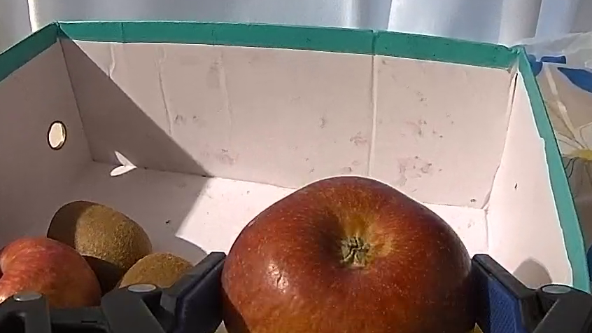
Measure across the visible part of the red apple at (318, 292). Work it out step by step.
Physical size ≈ 5.7 cm
Endpoints: (222, 295), (474, 289)
Apparent size = √((474 - 222)² + (295 - 289)²) = 252 px
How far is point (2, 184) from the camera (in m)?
0.259
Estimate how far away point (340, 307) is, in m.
0.101
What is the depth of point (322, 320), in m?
0.100
